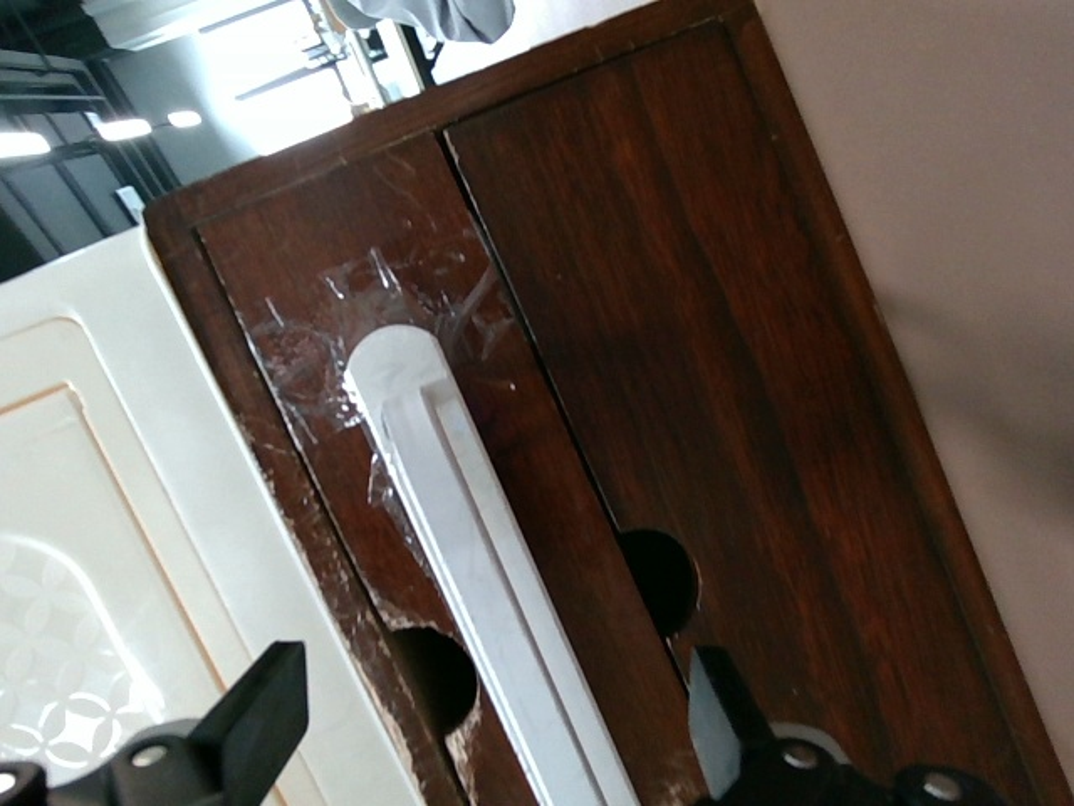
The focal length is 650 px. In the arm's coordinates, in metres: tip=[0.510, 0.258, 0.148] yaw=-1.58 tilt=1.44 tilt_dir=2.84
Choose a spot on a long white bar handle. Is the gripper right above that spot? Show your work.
Long white bar handle: at (453, 506)
Spot straight below the gripper: (1044, 358)
Gap right in the image ≈ -0.031 m
Gap up in the image ≈ -0.011 m
Image right, in the arm's axes = (cos(yaw), sin(yaw)) = (cos(-1.58), sin(-1.58)) = (-0.009, -1.000)
Image up, in the arm's axes = (-sin(yaw), cos(yaw)) = (1.000, -0.009)
Move = gap right · image right + gap up · image up = -0.031 · (-0.009, -1.000) + (-0.011) · (1.000, -0.009) = (-0.011, 0.031) m
New position = tip + move = (0.510, 0.258) + (-0.011, 0.031) = (0.499, 0.289) m
Distance to move = √((-0.011)² + 0.031²) = 0.033 m
Lined up (within 0.02 m)? 0.033 ≥ 0.02, so no
